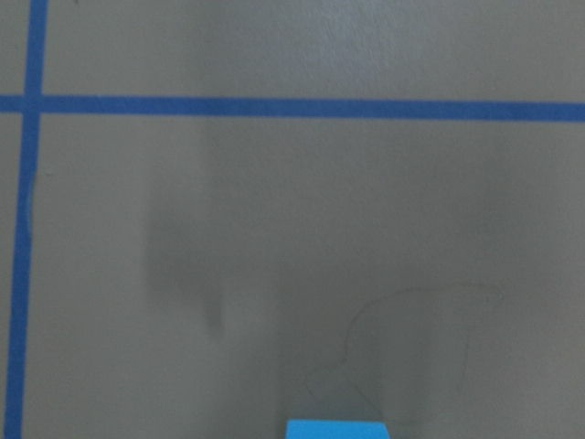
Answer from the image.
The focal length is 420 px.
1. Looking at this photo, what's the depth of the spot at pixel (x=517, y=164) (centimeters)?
21.3
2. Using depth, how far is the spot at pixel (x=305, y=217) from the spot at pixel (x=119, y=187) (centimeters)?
9.9
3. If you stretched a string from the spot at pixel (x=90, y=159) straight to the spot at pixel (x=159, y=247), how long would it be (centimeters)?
5.9
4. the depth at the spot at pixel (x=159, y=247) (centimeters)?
22.0
